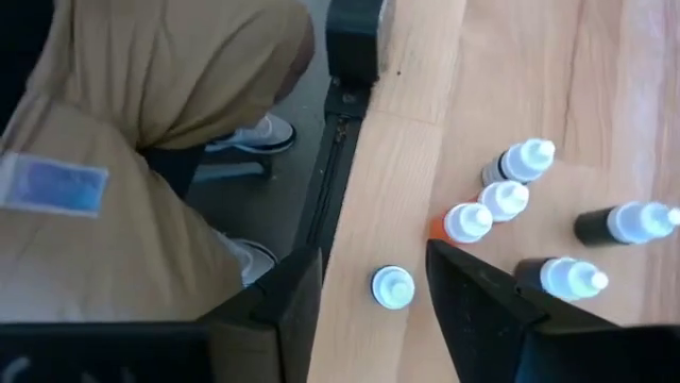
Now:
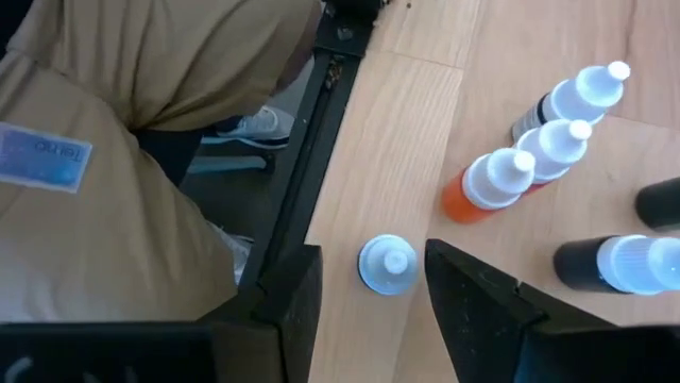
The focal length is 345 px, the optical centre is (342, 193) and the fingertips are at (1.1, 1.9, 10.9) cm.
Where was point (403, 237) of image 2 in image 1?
[403, 266]
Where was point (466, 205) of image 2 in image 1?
[447, 238]
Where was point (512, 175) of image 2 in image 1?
[476, 225]
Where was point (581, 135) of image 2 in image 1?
[522, 197]
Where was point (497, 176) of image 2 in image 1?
[466, 224]
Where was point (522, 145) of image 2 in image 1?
[484, 198]
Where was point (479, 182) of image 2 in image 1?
[455, 226]
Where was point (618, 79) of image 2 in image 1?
[548, 154]
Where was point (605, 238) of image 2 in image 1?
[547, 259]
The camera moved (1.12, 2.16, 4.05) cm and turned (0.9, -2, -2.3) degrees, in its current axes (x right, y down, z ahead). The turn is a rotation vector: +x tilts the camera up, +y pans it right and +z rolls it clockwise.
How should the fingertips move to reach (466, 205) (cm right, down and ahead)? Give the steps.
In image 1: (447, 238)
Lens distortion: small
Without the rotation = (447, 238) rotated by (-0.9, 2, 2.3) degrees = (459, 249)
Parallax in y = 249 - 205 = 44 px
Pixels from centre = 249 - 193 = 56 px
Depth = (focal length * move down - pixels from centre * move ahead) / parallax = (345 * 2.16 - 56 * 4.05) / 44 = (745.2 - 226.8) / 44 = 518.4 / 44 = 11.8 cm
Right of the camera = (x - centre x) * depth / focal length = (466 - 342) * 11.8 / 345 = 4.2 cm
Down from the camera = (y - centre y) * depth / focal length = (205 - 193) * 11.8 / 345 = 0.4 cm
From the fingertips = (right, down, depth) - fingertips = (4.2, 0.4, 11.8) - (1.1, 1.9, 10.9) = (3.1, -1.5, 0.9) cm
Between the fingers? maybe
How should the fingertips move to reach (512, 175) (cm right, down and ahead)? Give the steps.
In image 1: (476, 225)
Lens distortion: small
Without the rotation = (476, 225) rotated by (-0.9, 2, 2.3) degrees = (489, 237)
Parallax in y = 237 - 175 = 62 px
Pixels from centre = 237 - 193 = 44 px
Depth = (focal length * move down - pixels from centre * move ahead) / parallax = (345 * 2.16 - 44 * 4.05) / 62 = (745.2 - 178.2) / 62 = 567 / 62 = 9.1 cm
Right of the camera = (x - centre x) * depth / focal length = (512 - 342) * 9.1 / 345 = 4.5 cm
Down from the camera = (y - centre y) * depth / focal length = (175 - 193) * 9.1 / 345 = -0.5 cm
From the fingertips = (right, down, depth) - fingertips = (4.5, -0.5, 9.1) - (1.1, 1.9, 10.9) = (3.4, -2.4, -1.8) cm
Between the fingers? no
